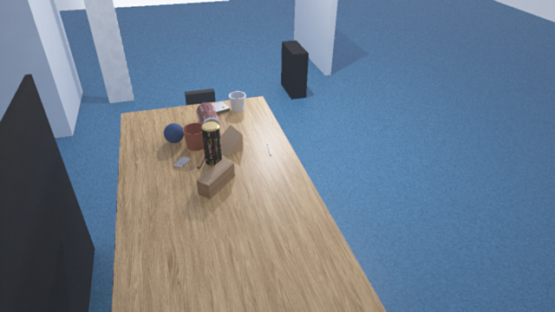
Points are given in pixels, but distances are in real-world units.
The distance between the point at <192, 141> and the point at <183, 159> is 0.07 metres.
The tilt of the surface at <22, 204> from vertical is 0 degrees.
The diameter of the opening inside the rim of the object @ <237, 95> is 0.06 metres.
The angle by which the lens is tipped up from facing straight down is 55 degrees.
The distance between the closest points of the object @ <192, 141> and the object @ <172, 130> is 0.01 metres.
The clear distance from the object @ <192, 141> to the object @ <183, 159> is 0.05 metres.
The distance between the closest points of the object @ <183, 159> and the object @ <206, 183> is 0.12 metres.
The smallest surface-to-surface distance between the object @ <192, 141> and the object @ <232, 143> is 0.02 metres.
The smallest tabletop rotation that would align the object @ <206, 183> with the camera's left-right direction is 60 degrees.
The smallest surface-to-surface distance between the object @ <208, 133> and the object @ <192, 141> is 0.05 metres.
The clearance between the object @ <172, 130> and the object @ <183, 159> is 0.08 metres.
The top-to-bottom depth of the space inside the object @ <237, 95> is 0.06 metres.
